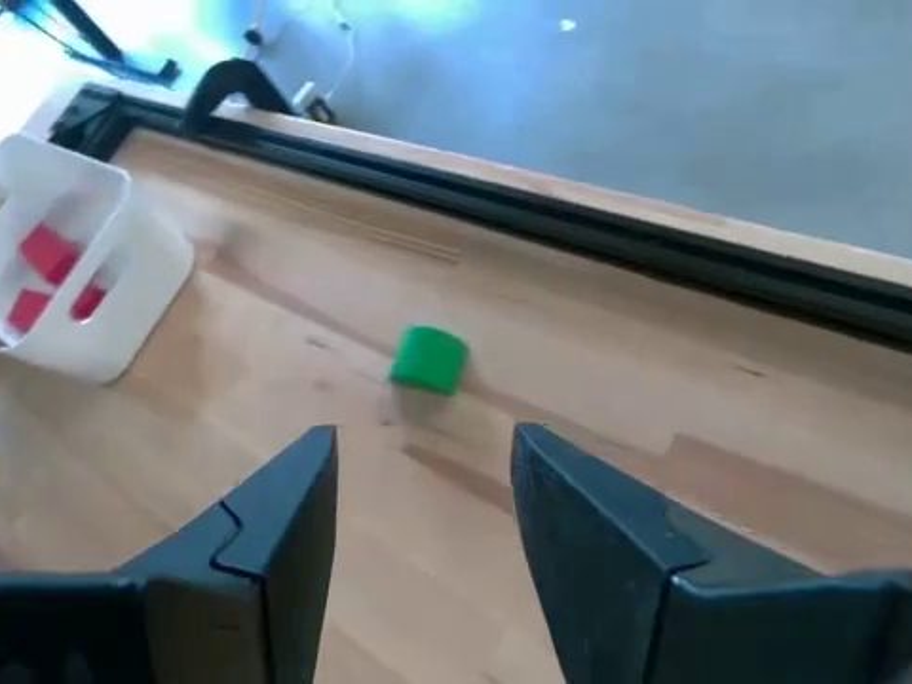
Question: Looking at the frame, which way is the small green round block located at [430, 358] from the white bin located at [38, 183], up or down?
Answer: down

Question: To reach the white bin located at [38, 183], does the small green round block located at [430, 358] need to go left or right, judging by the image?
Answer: left

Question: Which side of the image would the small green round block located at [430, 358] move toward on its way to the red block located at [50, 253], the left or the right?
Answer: left

